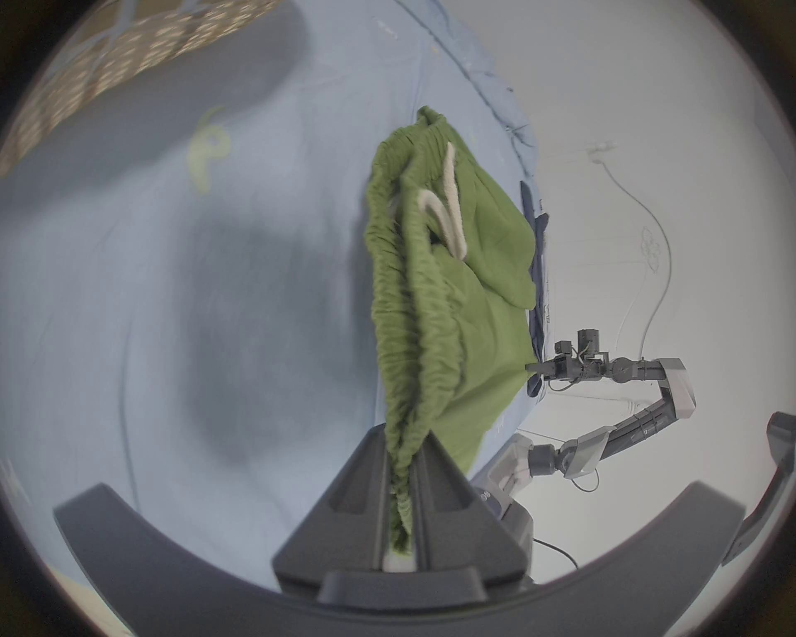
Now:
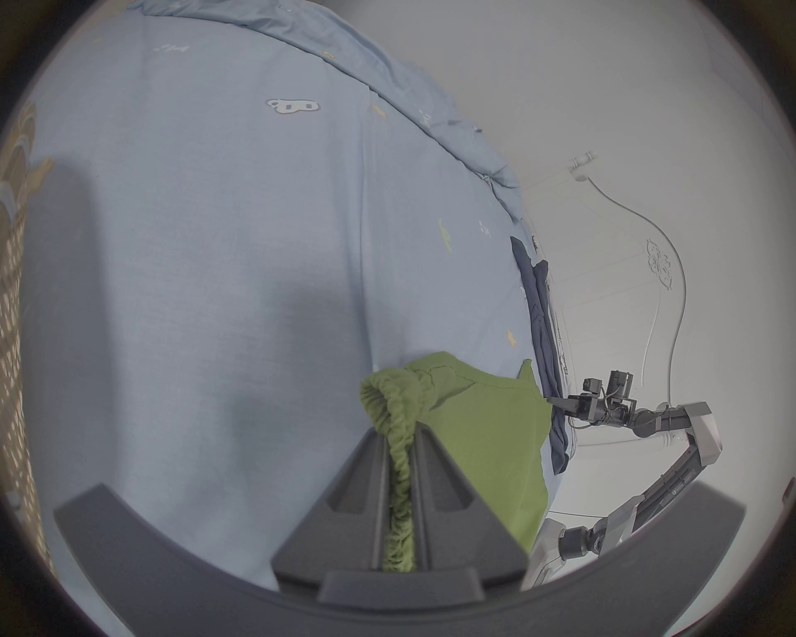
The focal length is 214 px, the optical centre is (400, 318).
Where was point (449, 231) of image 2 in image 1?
[474, 136]
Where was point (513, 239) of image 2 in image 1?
[522, 185]
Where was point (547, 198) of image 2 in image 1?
[561, 169]
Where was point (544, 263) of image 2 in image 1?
[545, 215]
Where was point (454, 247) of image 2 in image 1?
[476, 147]
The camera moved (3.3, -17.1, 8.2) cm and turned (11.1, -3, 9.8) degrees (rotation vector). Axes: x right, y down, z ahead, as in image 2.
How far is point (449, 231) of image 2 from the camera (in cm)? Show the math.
Same point in image 1: (474, 136)
Lens distortion: too large to triangulate
Depth by eye ~ 28.7 cm
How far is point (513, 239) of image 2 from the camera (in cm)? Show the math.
Same point in image 1: (522, 185)
Lens distortion: too large to triangulate
Depth by eye ~ 57.0 cm
